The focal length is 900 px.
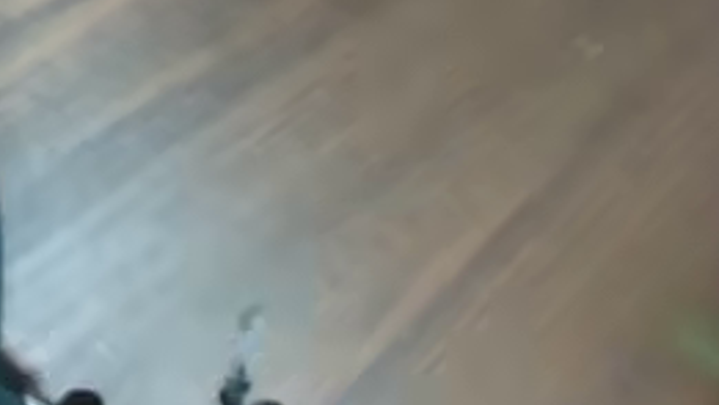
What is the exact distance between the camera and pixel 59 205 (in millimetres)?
178

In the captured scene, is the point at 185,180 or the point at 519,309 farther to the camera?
the point at 519,309

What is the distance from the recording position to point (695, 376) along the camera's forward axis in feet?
1.221

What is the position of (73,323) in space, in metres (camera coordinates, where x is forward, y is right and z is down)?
(0.190, -0.062, 0.027)

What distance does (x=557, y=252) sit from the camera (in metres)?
0.291

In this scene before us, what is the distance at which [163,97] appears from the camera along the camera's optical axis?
184 mm

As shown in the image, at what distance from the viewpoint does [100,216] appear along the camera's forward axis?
0.607 feet

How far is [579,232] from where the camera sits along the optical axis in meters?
0.294

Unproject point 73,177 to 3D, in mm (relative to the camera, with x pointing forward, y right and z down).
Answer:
(178, -59, -5)

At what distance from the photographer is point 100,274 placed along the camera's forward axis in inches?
7.49

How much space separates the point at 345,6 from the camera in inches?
8.11

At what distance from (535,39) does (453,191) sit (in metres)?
0.046

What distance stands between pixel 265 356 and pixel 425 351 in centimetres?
5.7

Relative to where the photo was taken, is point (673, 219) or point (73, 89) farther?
point (673, 219)

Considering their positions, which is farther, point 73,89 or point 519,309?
point 519,309

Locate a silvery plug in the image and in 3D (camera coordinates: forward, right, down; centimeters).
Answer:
(12, 403), at (18.4, -7.4, 4.3)

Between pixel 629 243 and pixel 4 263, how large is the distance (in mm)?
208

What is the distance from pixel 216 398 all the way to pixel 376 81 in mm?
87
